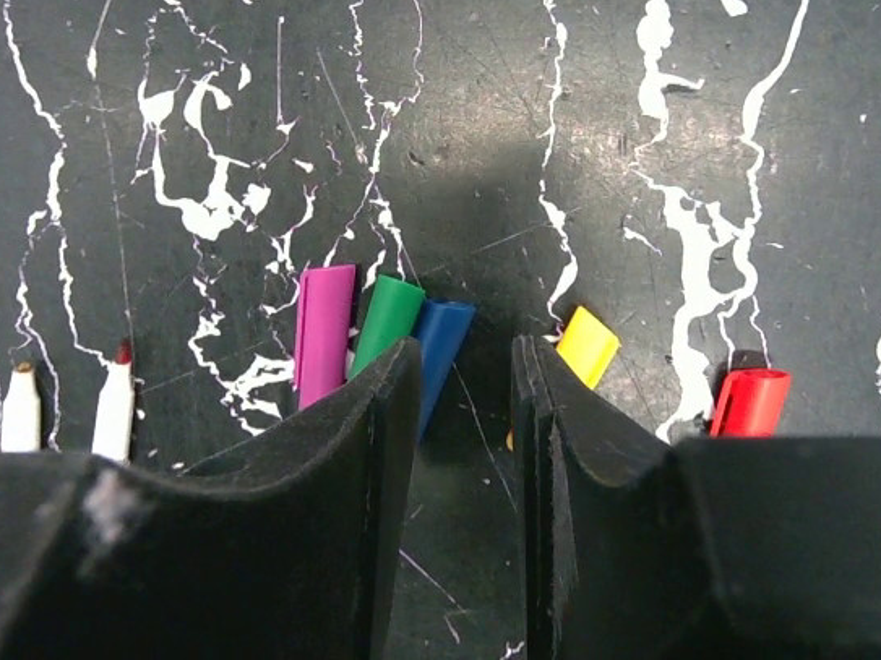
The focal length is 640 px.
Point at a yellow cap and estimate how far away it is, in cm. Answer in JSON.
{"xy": [589, 346], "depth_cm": 15.9}
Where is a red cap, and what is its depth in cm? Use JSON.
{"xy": [748, 401], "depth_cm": 16.2}
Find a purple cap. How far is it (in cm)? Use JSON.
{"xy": [323, 336], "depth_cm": 16.1}
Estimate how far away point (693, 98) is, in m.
0.16
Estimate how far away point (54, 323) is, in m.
0.17
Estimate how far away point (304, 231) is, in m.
0.17
